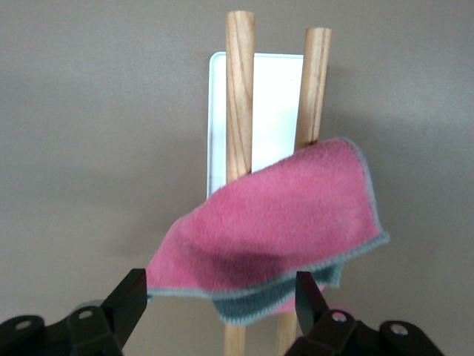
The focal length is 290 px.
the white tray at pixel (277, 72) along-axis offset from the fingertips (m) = 0.11
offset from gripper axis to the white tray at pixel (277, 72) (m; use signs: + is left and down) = (-0.05, -0.15)
